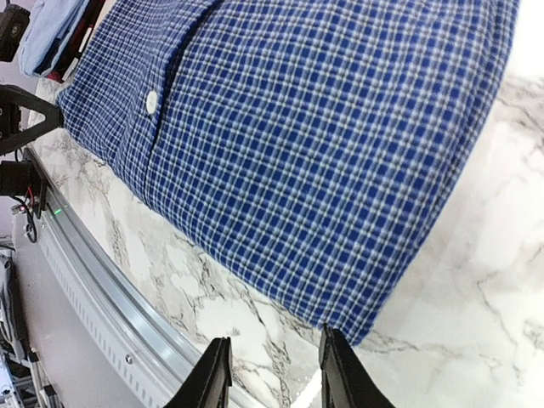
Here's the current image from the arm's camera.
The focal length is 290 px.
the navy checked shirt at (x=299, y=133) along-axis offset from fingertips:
2.3 inches
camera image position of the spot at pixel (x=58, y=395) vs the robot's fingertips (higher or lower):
lower
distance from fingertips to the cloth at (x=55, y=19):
17.6 inches
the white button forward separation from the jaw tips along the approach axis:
3.6 inches
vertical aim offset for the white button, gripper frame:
2.9 inches up
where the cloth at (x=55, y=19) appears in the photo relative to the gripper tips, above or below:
above
